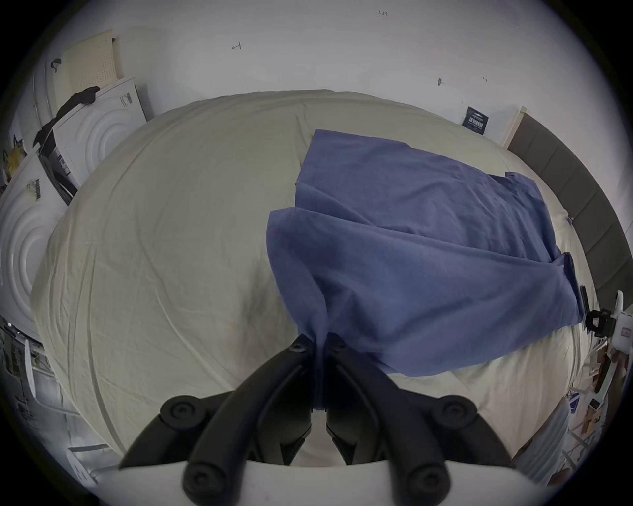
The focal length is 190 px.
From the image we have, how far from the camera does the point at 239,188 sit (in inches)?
8.34

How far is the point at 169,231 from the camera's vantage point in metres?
0.18

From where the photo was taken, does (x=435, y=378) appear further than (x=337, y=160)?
No

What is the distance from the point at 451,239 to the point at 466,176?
0.19 meters

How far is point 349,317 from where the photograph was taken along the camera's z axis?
0.13 metres

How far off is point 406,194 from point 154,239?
0.32 m

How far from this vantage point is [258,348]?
0.12 m

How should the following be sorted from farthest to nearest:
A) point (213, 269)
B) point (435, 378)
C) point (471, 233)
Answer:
point (471, 233), point (213, 269), point (435, 378)

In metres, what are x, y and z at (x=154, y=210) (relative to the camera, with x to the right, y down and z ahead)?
(-0.230, -0.061, 0.195)

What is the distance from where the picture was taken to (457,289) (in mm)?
139

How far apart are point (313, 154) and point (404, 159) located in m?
0.14

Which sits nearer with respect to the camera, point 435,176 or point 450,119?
point 435,176

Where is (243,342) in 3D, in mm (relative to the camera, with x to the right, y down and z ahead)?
(-55, 67, 125)

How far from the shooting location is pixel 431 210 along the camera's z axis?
20.1 centimetres

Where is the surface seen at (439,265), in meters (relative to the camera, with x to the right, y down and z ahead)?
(0.116, 0.011, 0.152)

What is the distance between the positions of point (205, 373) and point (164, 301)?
0.260 ft

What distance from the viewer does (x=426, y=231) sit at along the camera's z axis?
180 millimetres

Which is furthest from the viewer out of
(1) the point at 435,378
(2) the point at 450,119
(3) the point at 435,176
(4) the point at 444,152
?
(2) the point at 450,119

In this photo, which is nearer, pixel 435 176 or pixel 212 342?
pixel 212 342

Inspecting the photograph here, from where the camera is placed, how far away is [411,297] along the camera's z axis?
0.456 feet

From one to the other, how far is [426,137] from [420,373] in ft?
1.61

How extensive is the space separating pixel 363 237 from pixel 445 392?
15.7 centimetres

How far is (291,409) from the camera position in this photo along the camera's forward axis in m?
0.06
